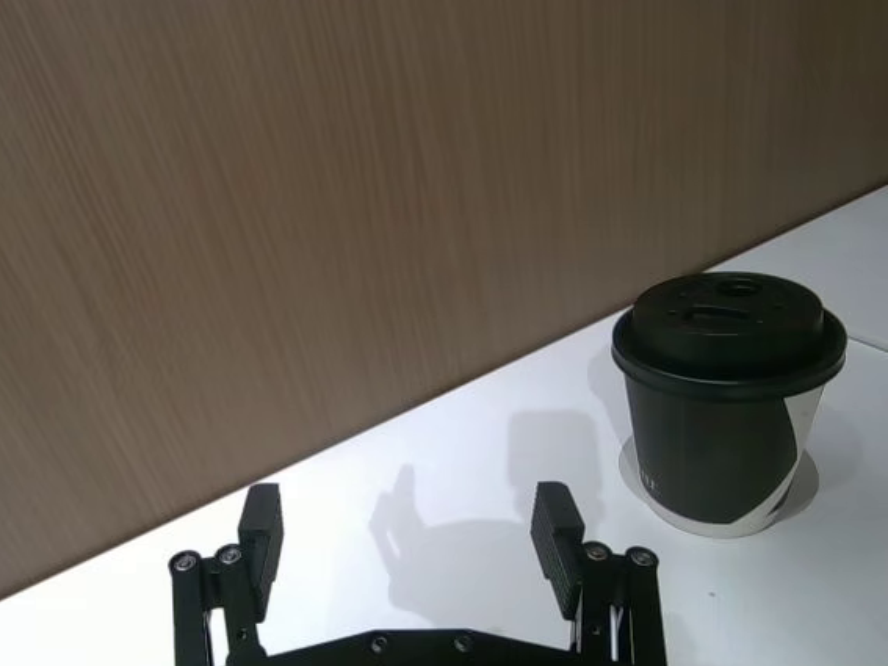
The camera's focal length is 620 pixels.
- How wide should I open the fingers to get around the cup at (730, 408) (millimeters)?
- approx. 85 mm
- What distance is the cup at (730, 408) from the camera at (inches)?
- approx. 9.2 in
